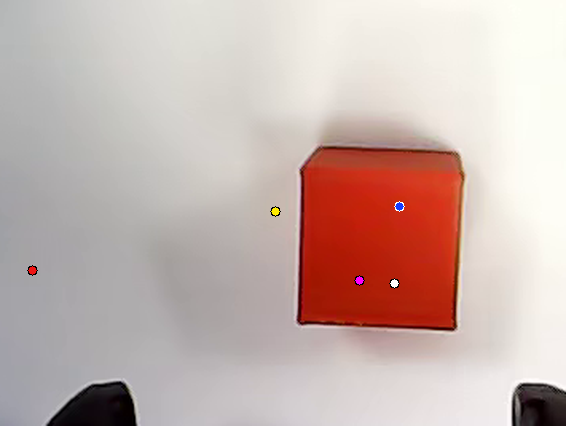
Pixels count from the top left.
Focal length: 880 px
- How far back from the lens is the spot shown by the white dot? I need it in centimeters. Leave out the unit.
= 12.6
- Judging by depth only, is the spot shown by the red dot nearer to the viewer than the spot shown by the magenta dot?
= No
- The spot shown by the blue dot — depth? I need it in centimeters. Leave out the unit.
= 12.5
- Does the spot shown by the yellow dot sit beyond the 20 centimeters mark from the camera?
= No
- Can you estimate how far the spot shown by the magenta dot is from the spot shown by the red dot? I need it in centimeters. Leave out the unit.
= 6.1
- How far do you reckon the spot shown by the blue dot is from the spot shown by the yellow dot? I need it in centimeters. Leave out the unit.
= 2.6
